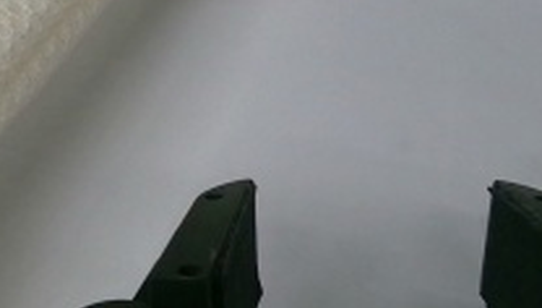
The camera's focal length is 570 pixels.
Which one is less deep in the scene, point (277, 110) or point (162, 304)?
point (162, 304)
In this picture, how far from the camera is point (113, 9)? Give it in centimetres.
19.8
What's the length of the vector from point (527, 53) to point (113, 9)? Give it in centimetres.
13.2
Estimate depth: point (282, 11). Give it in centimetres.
18.4
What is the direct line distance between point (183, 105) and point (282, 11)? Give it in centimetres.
4.6
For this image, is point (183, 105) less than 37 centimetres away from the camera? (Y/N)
Y
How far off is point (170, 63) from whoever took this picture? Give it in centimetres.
17.7
